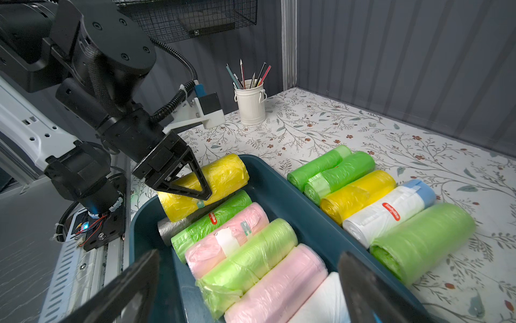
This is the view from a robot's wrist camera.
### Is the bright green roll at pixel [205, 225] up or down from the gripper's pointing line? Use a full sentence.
In the end effector's frame, pointing straight at the bright green roll at pixel [205, 225] requires the gripper to move down.

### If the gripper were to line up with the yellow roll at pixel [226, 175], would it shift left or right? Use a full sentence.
For alignment with the yellow roll at pixel [226, 175], the direction of travel is left.

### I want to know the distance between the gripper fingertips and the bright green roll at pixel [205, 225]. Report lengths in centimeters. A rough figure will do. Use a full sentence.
Measured from the fingertips, the bright green roll at pixel [205, 225] is 22 cm away.

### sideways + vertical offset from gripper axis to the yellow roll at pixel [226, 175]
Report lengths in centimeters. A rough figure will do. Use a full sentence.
Aligning the claw with the yellow roll at pixel [226, 175] in the gripper frame takes 4 cm to the left and 6 cm down.

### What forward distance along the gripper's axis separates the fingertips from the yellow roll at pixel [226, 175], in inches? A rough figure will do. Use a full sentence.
Ignoring sideways offset, the yellow roll at pixel [226, 175] is ahead of the fingertips along the gripper's axis by 7 in.

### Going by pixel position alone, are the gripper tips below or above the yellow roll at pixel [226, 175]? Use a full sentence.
In the frame, the gripper tips are below the yellow roll at pixel [226, 175].

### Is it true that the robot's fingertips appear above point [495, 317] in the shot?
Yes.

